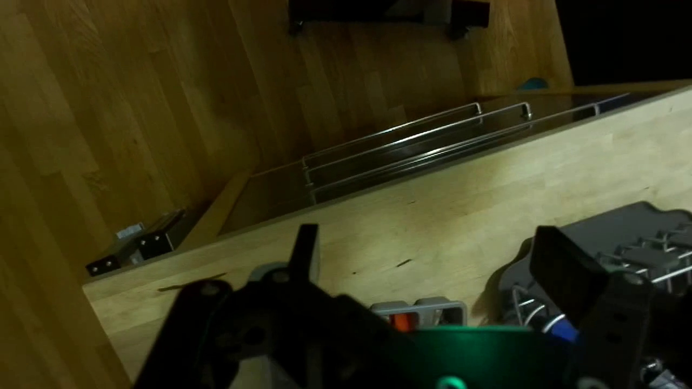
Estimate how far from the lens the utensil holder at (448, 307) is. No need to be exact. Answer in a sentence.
The utensil holder at (448, 307) sits about 50cm away.
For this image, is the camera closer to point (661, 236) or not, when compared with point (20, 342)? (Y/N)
Y.
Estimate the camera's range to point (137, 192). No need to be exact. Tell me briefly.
Estimated at 131cm.
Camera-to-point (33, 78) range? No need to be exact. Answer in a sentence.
That's 119cm.
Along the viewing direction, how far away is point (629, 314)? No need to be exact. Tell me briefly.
Around 9cm.
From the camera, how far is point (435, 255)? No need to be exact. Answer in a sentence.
The camera is 53cm from point (435, 255).
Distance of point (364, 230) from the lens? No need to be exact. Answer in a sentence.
That's 50cm.
